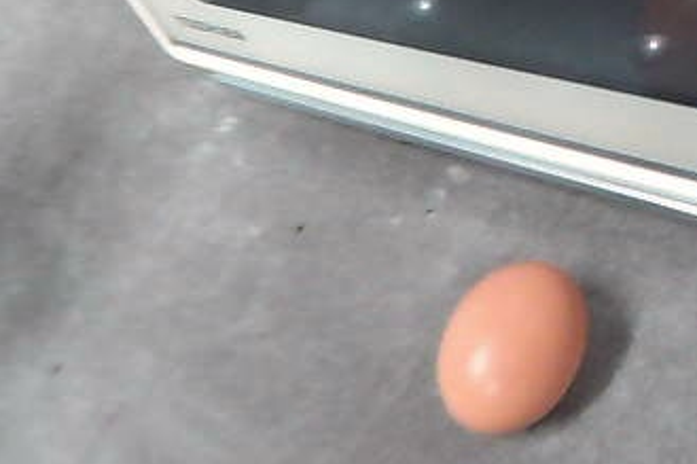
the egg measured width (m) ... 0.043
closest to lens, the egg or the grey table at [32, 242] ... egg
